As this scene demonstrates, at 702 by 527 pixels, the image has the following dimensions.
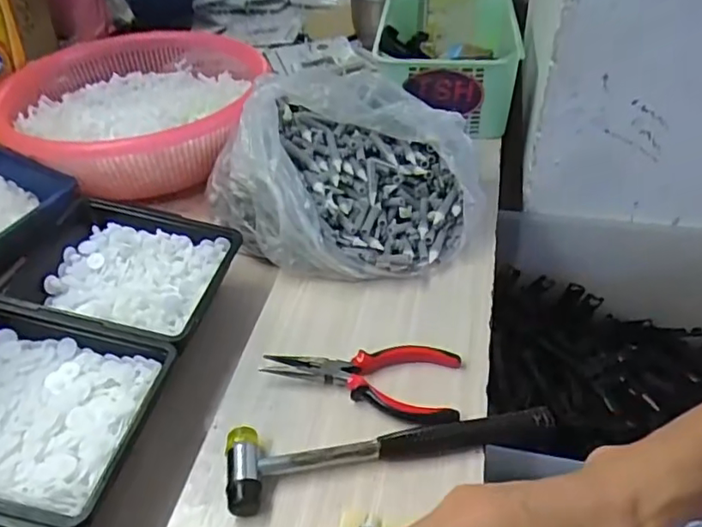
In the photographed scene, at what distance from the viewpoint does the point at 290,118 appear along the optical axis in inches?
25.08

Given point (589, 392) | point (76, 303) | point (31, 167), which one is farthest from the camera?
point (589, 392)

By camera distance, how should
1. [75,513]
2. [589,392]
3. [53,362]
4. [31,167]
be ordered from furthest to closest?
[589,392], [31,167], [53,362], [75,513]

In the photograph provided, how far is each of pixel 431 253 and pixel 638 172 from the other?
304 mm

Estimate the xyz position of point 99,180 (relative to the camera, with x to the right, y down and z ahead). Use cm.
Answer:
(-28.4, -9.4, 65.2)

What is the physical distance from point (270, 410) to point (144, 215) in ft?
0.75

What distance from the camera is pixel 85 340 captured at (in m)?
0.45

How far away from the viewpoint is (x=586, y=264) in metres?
0.76

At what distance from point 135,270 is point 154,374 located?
13.0 centimetres

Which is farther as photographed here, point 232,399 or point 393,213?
point 393,213

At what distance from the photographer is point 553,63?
64.3 cm

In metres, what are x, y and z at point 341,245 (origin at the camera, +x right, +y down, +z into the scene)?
(-0.009, -0.017, 0.554)

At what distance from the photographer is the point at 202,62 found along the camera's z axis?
2.720ft

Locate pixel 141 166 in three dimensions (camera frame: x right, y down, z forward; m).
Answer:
(-0.233, -0.108, 0.640)

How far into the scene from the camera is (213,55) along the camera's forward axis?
81.4 centimetres

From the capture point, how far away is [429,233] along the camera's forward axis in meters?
0.58

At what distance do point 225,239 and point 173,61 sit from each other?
43.5 cm

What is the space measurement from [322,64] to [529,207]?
17.99 inches

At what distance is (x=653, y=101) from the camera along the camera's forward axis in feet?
2.09

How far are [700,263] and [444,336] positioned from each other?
439mm

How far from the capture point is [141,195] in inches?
26.43

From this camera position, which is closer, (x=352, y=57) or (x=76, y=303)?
(x=76, y=303)
